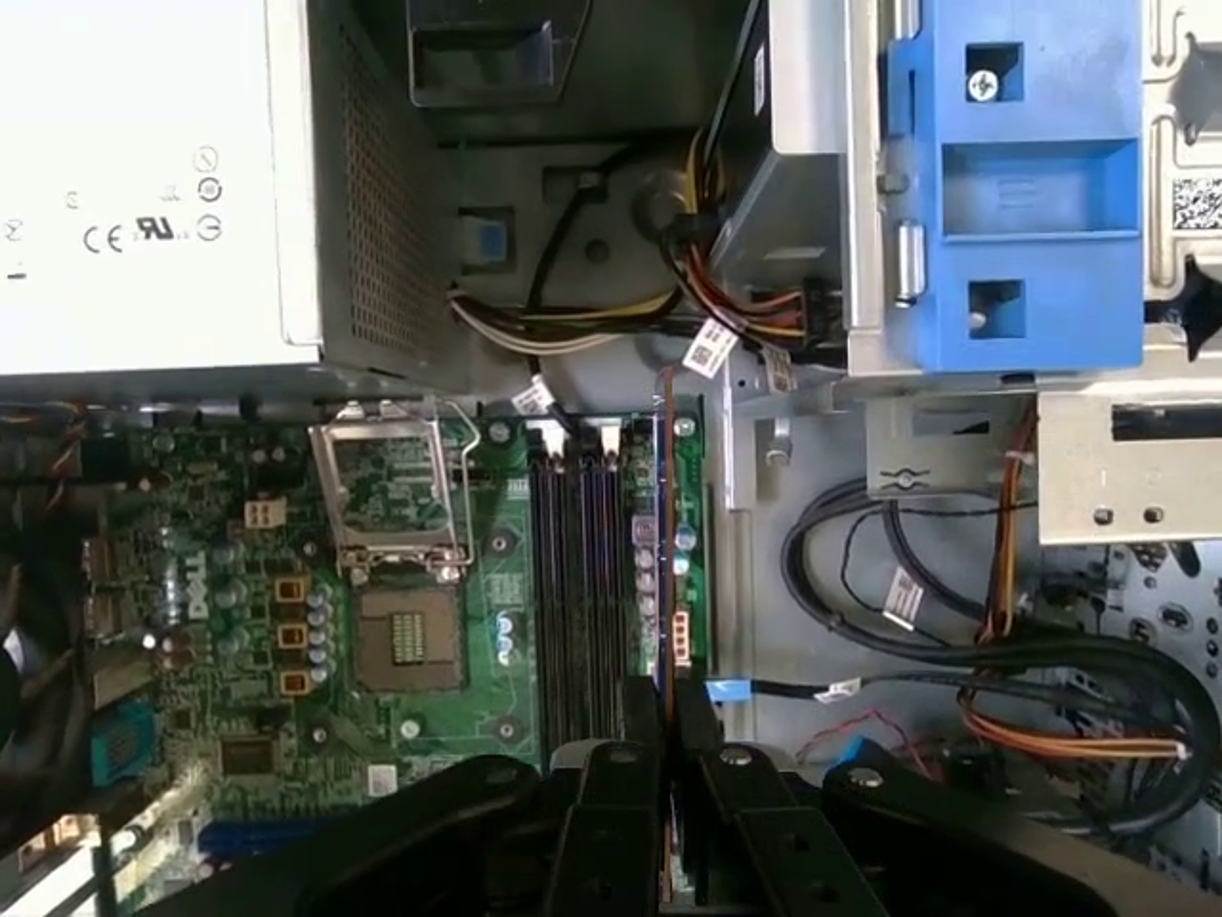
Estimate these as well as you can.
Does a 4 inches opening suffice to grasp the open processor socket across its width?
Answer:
Yep
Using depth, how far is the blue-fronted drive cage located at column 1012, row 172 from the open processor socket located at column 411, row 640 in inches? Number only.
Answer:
10.0
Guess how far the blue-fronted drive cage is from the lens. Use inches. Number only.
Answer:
5.7
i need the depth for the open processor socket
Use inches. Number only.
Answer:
11.8
